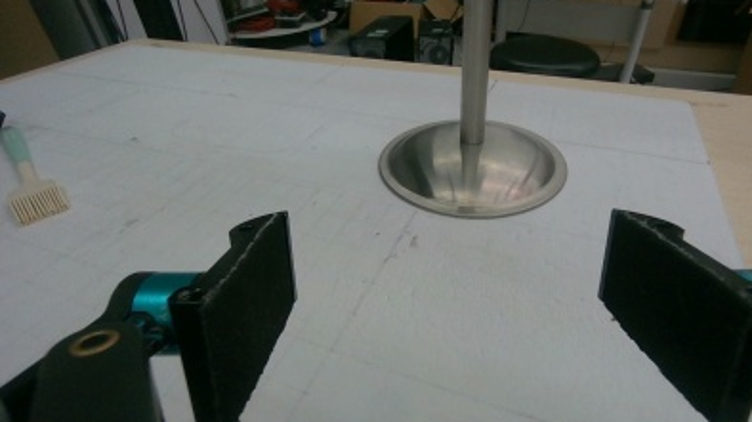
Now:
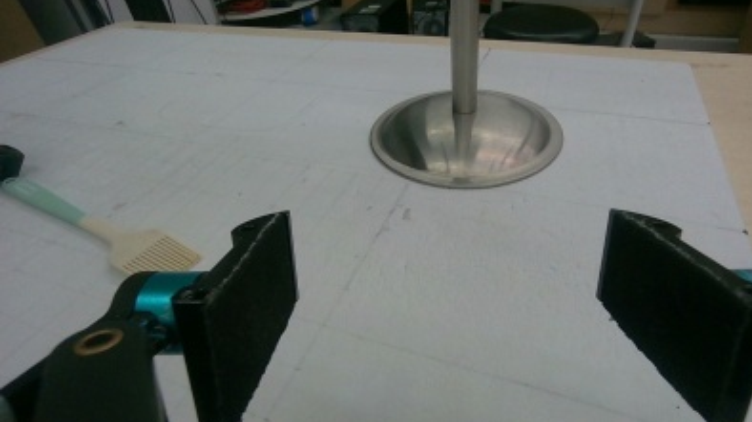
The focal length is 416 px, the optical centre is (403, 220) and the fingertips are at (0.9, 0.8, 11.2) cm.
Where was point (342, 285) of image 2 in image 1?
[350, 310]
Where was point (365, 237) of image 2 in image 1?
[373, 263]
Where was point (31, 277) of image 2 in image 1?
[43, 291]
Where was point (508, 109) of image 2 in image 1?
[514, 141]
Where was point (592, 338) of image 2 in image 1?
[595, 371]
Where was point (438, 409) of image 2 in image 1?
out of view
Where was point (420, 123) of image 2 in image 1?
[428, 151]
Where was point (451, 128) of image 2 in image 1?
[458, 158]
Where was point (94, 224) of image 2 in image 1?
[106, 239]
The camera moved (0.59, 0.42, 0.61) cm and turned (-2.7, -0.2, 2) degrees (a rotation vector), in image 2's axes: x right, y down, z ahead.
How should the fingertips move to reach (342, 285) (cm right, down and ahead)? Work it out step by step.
In image 1: (350, 310)
Lens distortion: small
Corrected for the turn = (350, 310) rotated by (2.7, 0.2, -2) degrees = (355, 291)
Shift in x = 355 - 342 = 13 px
Pixels from centre = 355 - 403 = -48 px
Depth = (focal length × move right - pixels from centre × move ahead) / shift = (416 × 0.59 - (-48) × 0.61) / 13 = (245.44 - (-29.28)) / 13 = 274.72 / 13 = 21.1 cm
Right of the camera = (x - centre x) × depth / focal length = (342 - 403) × 21.1 / 416 = -3.1 cm
Down from the camera = (y - centre y) × depth / focal length = (285 - 220) × 21.1 / 416 = 3.3 cm
Offset = (right, down, depth) - fingertips = (-3.1, 3.3, 21.1) - (0.9, 0.8, 11.2) = (-4.0, 2.5, 9.9) cm
Would the fingertips close on that exact spot? no
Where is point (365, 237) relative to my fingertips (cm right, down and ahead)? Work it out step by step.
In image 1: (373, 263)
Lens distortion: small
Corrected for the turn = (373, 263) rotated by (2.7, 0.2, -2) degrees = (376, 244)
Shift in x = 376 - 365 = 11 px
Pixels from centre = 376 - 403 = -27 px
Depth = (focal length × move right - pixels from centre × move ahead) / shift = (416 × 0.59 - (-27) × 0.61) / 11 = (245.44 - (-16.47)) / 11 = 261.91 / 11 = 23.8 cm
Right of the camera = (x - centre x) × depth / focal length = (365 - 403) × 23.8 / 416 = -2.2 cm
Down from the camera = (y - centre y) × depth / focal length = (237 - 220) × 23.8 / 416 = 1.0 cm
Offset = (right, down, depth) - fingertips = (-2.2, 1.0, 23.8) - (0.9, 0.8, 11.2) = (-3.1, 0.2, 12.6) cm
Would the fingertips close on that exact spot? no
